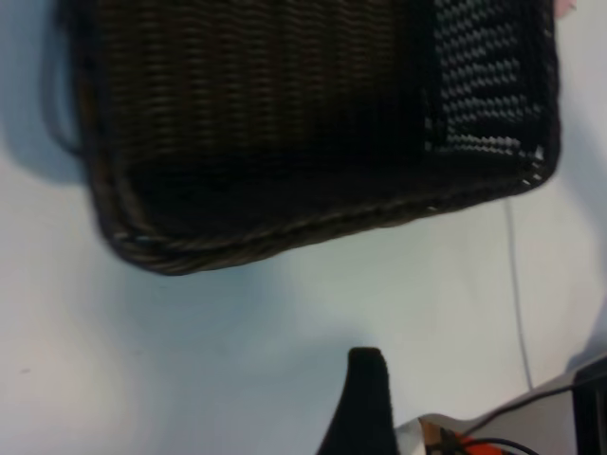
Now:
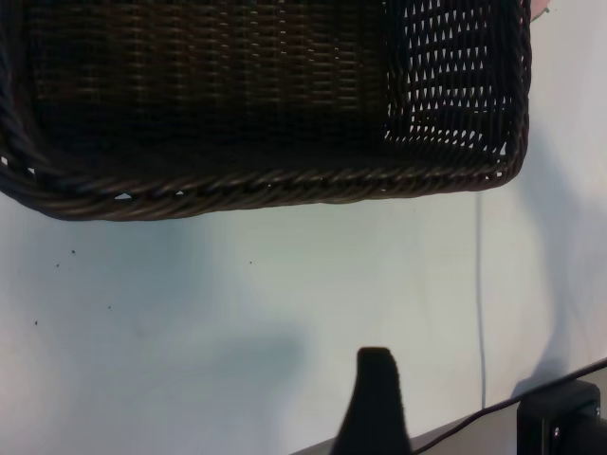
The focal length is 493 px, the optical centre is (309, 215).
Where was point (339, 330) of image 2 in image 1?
[399, 329]
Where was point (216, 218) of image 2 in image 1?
hidden
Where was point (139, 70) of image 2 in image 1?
[206, 126]
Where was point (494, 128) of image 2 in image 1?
[528, 134]
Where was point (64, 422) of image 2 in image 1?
[175, 430]
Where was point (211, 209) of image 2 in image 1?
[285, 248]
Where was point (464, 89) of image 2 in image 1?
[497, 99]
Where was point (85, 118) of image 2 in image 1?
[167, 174]
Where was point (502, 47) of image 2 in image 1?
[530, 59]
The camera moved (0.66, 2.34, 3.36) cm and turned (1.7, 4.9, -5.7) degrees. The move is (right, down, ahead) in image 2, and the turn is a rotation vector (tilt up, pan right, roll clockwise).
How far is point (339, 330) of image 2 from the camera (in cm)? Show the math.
Same point in image 1: (399, 329)
Lens distortion: small
Corrected for the turn = (399, 329) rotated by (-1.7, -4.9, 5.7) degrees = (344, 349)
Shift in y = 349 - 330 = 19 px
Pixels from centre = 349 - 215 = 134 px
Depth = (focal length × move down - pixels from centre × move ahead) / shift = (493 × 2.34 - 134 × 3.36) / 19 = (1153.62 - 450.24) / 19 = 703.38 / 19 = 37.0 cm
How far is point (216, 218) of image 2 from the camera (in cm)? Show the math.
Same point in image 1: hidden, so can't triangulate
Estimated depth ≈ 30.9 cm
